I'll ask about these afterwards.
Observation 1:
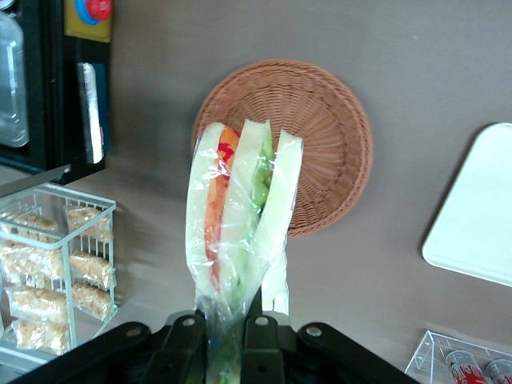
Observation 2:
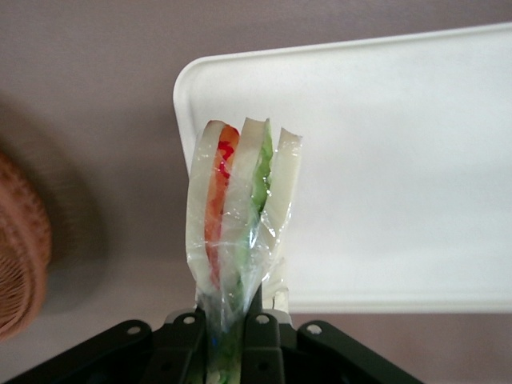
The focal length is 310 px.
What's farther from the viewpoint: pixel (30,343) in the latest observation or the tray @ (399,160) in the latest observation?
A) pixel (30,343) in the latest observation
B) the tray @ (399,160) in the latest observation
A)

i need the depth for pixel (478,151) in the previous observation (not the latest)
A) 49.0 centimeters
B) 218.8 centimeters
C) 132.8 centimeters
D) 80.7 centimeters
A)

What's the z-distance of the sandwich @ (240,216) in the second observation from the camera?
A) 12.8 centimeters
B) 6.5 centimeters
A)

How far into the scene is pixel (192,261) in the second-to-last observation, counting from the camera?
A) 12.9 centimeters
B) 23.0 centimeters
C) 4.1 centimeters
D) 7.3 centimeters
A)

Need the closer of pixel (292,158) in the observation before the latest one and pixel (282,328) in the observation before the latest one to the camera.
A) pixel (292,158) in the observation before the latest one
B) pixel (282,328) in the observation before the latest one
B)

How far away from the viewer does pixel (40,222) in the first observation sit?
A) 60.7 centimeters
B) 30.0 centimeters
A)

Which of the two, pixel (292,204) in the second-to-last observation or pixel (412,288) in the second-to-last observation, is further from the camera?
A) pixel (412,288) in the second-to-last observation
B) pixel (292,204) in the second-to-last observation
A)

